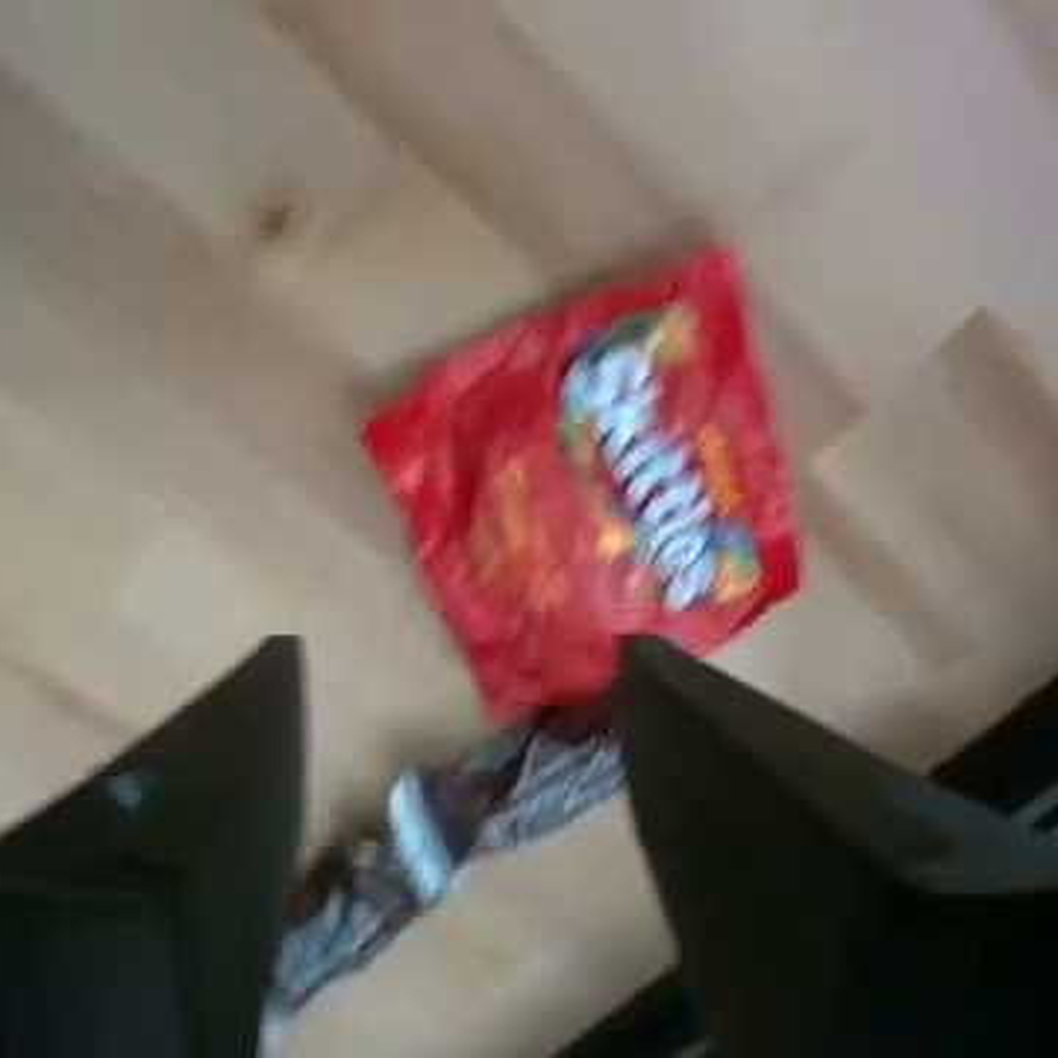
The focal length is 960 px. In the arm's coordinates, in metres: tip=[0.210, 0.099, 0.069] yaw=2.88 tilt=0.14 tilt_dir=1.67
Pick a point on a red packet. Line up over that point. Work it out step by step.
Red packet: pixel (580, 465)
Where the gripper would land: (431, 421)
Offset right in the image ≈ 0.030 m
Offset up in the image ≈ -0.010 m
Image right, in the arm's axes = (cos(yaw), sin(yaw)) = (cos(2.88), sin(2.88)) = (-0.966, 0.259)
Image up, in the arm's axes = (-sin(yaw), cos(yaw)) = (-0.259, -0.966)
Move = offset right × image right + offset up × image up = 0.030 × (-0.966, 0.259) + (-0.010) × (-0.259, -0.966) = (-0.026, 0.017) m
Goal = tip + move = (0.210, 0.099) + (-0.026, 0.017) = (0.184, 0.116) m
Length of the move = √((-0.026)² + 0.017²) = 0.031 m
Lined up before moving (within 0.02 m)? 0.031 ≥ 0.02, so no
